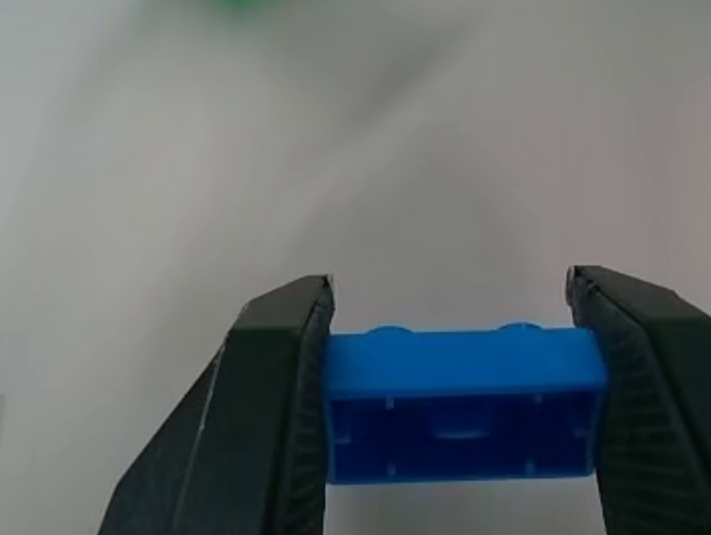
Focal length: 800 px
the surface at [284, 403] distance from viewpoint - 6.9 centimetres.
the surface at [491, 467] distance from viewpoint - 8.9 centimetres.
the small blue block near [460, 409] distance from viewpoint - 8.3 centimetres.
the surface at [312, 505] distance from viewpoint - 7.7 centimetres.
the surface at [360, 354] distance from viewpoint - 8.6 centimetres.
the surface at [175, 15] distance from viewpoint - 14.0 centimetres.
